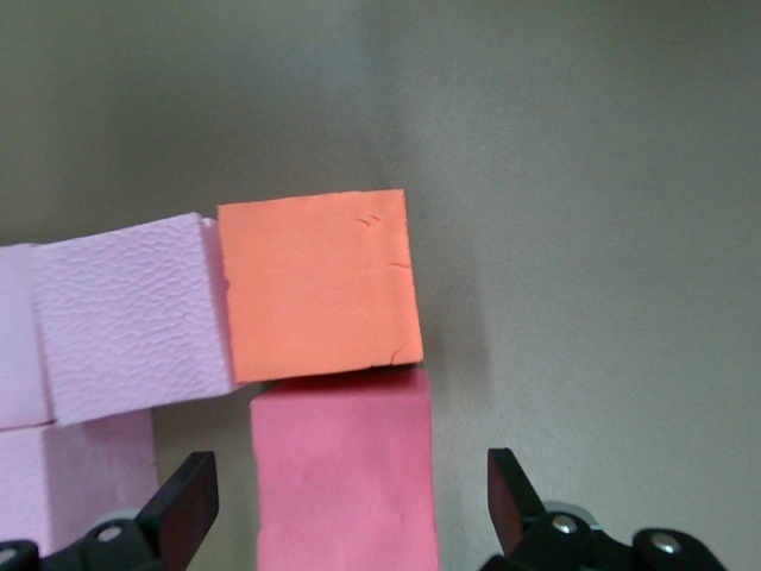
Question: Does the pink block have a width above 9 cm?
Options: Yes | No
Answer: No

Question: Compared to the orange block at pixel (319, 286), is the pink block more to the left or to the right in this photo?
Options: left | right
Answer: left

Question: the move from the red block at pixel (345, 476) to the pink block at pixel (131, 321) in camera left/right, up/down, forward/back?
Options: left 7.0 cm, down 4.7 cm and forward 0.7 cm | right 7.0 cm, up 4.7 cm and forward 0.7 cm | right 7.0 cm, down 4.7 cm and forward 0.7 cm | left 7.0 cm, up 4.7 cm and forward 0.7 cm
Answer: left 7.0 cm, up 4.7 cm and forward 0.7 cm

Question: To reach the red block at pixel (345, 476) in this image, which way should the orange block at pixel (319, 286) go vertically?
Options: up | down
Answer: down

